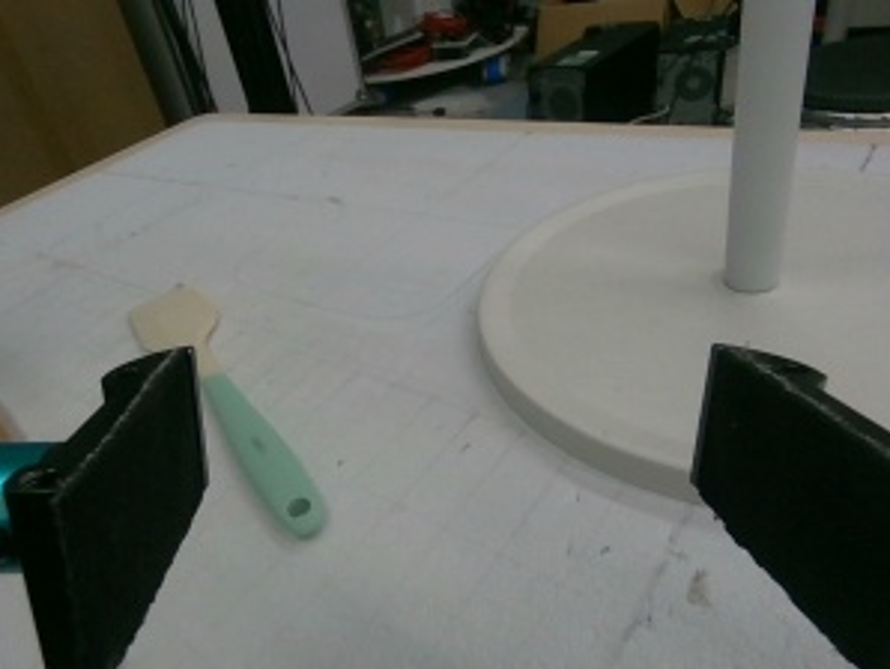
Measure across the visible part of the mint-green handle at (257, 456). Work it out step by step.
Physical size ≈ 1.7 cm
Opposite edges: (243, 466), (283, 440)
Apparent size = sqrt((283 - 243)^2 + (466 - 440)^2) = 48 px
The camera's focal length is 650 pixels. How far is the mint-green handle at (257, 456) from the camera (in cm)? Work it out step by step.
Distance from the camera = focal length * physical size / apparent size = 650 * 1.7 / 48 = 23.0 cm
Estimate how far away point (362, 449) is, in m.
0.235
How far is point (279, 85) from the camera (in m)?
1.483
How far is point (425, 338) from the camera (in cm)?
28.1
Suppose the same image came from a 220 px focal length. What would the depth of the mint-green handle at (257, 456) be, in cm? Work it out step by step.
Distance from the camera = focal length * physical size / apparent size = 220 * 1.7 / 48 = 7.8 cm
